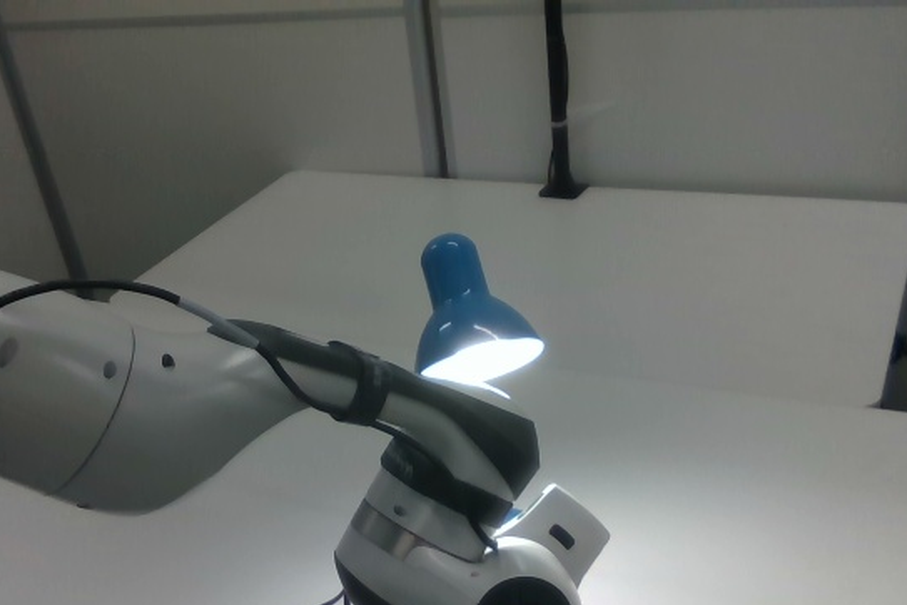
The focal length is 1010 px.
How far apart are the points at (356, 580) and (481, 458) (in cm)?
12.0
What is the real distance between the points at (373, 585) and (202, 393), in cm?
19.4
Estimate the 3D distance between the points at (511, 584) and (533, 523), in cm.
14.9
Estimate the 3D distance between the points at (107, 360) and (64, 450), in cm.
5.3
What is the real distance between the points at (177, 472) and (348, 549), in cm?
16.9
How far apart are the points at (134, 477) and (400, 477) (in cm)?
19.8
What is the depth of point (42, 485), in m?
0.551
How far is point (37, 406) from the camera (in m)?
0.519
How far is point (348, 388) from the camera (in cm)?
63.3
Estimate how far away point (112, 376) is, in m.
0.540
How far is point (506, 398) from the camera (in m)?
0.711
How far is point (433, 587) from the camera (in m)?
0.667
